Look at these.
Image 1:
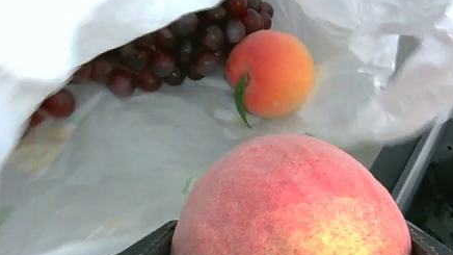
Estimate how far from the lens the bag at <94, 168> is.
30.3 cm.

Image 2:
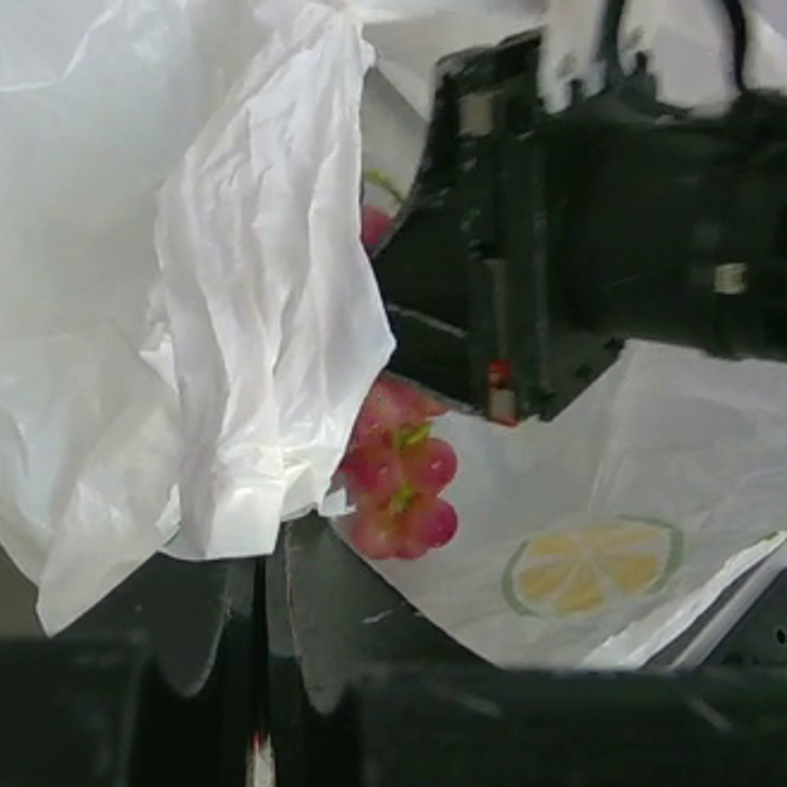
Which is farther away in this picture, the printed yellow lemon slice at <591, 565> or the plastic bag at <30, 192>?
The printed yellow lemon slice.

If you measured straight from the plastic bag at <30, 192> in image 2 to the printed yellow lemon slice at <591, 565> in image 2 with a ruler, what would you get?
22.6 cm.

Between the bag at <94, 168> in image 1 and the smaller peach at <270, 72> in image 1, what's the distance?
15.5 cm.

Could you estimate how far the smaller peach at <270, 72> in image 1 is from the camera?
33.5 cm.

